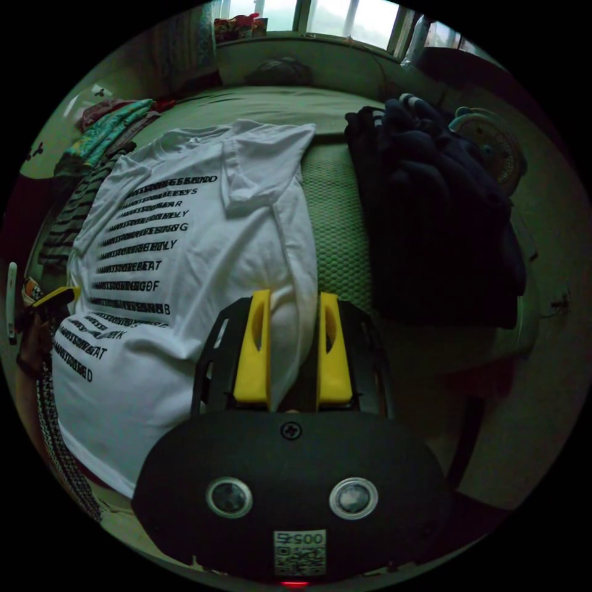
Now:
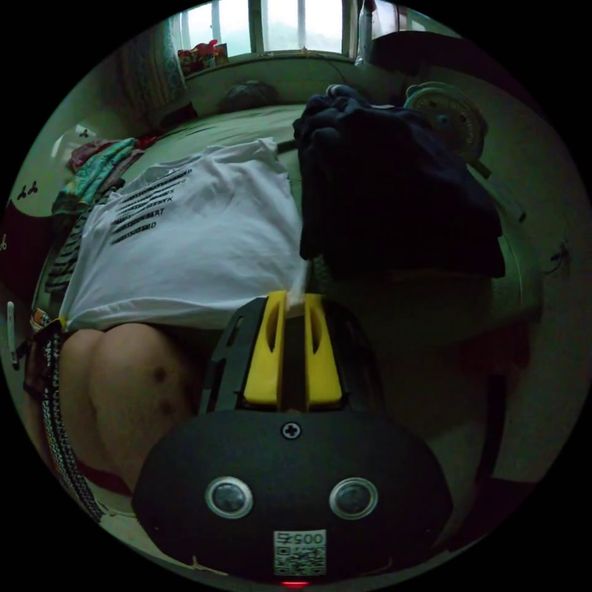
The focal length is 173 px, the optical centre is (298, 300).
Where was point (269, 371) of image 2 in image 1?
moved
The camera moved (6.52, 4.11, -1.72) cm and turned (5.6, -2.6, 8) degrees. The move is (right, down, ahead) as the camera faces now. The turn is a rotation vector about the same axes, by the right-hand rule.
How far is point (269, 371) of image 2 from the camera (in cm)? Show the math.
Match in image 1: it moved, so can't triangulate
Depth ≈ 6.9 cm
